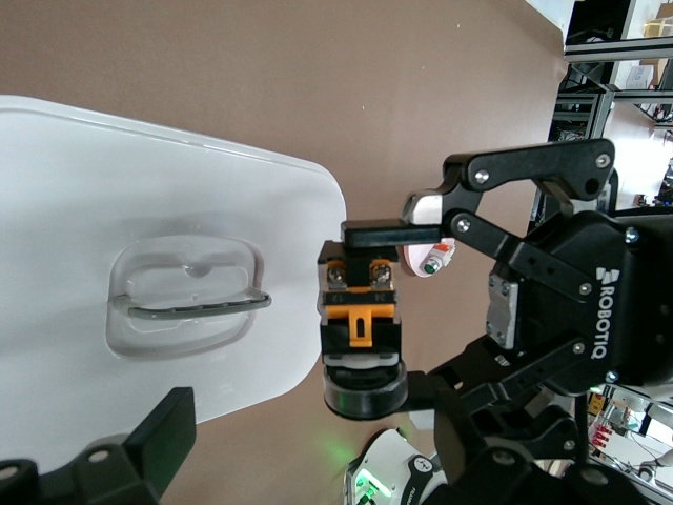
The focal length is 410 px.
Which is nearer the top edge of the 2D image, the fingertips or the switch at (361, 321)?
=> The switch at (361, 321)
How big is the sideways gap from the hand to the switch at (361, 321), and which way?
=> Right 19 mm
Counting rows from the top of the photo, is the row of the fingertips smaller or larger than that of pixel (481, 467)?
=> Smaller
